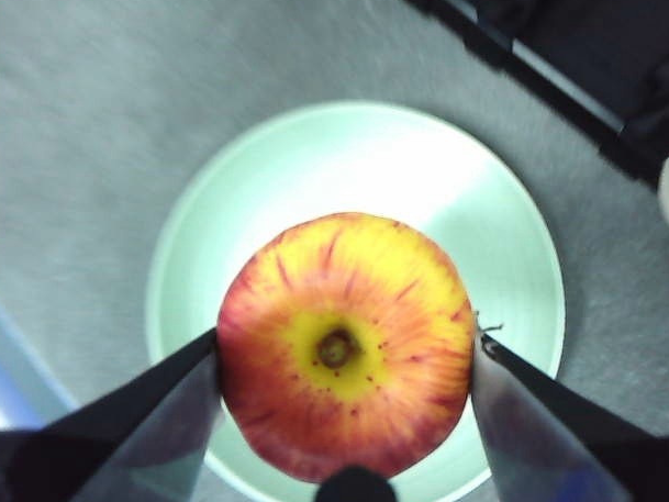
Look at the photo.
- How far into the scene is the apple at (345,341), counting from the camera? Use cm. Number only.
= 12.0
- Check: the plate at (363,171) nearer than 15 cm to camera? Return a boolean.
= False
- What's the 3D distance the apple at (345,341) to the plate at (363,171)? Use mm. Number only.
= 161
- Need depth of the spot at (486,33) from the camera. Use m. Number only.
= 0.249
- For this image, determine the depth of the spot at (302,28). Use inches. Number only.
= 11.3
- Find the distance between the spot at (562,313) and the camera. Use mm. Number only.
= 228
